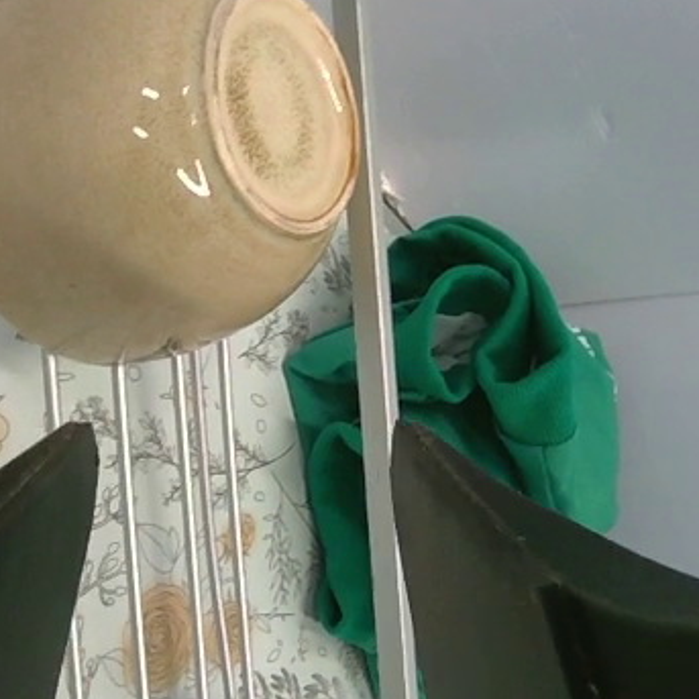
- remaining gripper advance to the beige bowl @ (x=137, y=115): 54 millimetres.
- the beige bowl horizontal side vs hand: Left.
